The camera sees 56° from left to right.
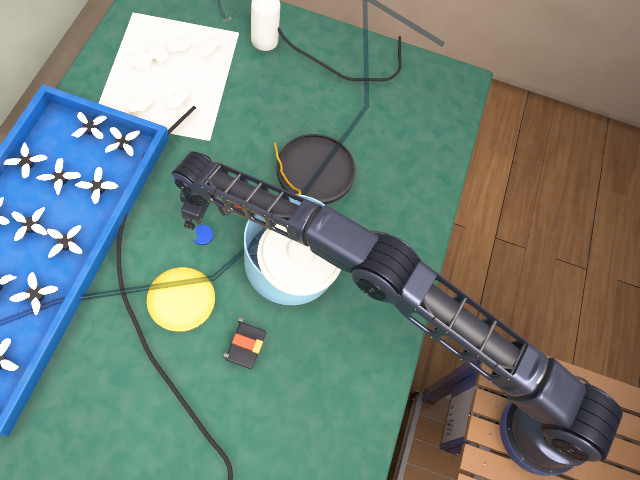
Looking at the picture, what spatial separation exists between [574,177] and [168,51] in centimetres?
193.3

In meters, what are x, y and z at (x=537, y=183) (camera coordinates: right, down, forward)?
(1.013, -0.263, 2.780)

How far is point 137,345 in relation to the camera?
1551 mm

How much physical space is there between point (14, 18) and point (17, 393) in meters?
1.359

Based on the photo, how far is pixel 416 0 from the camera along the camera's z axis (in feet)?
8.978

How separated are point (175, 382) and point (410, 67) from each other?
1.271 meters

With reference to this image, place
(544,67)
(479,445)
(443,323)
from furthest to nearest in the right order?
(544,67), (479,445), (443,323)

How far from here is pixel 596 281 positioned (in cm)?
260.3

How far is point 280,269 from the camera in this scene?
1479 millimetres

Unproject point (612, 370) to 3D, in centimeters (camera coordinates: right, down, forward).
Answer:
(119.8, 53.5, 244.4)

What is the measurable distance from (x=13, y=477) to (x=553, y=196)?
7.807 feet

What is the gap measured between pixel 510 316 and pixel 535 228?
45.0cm

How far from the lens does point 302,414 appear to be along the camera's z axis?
60.00 inches

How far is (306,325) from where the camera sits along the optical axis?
63.81 inches

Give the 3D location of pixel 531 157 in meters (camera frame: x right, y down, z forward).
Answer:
(1.006, -0.392, 2.837)

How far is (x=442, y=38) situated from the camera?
2.880 meters

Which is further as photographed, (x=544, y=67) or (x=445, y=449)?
(x=544, y=67)

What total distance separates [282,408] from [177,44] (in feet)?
3.951

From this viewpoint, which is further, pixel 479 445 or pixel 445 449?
pixel 445 449

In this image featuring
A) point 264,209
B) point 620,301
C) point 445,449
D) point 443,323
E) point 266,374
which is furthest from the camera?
point 620,301

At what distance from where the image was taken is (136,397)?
4.916ft

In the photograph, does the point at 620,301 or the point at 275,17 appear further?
the point at 620,301

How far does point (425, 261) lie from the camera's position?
173.7 centimetres
